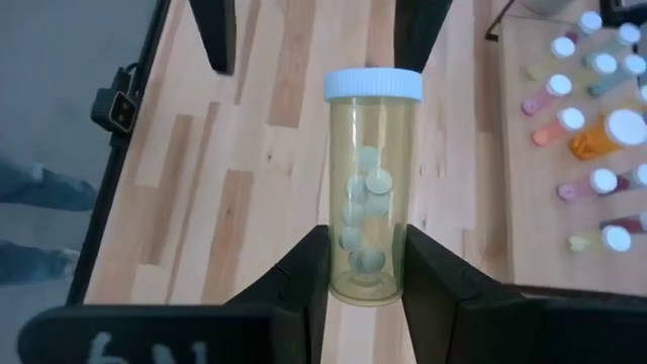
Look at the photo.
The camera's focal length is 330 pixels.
Prompt: Distance of the point at 487,155 from camera < 1m?
Response: yes

Prompt: Judging from the image, how far is the pale yellow medicine bottle at 366,192 from the point at 519,147 (m)?
Response: About 0.434m, straight-line.

Prompt: how about the point at 533,98, is it farther than 1m from the camera
Response: no

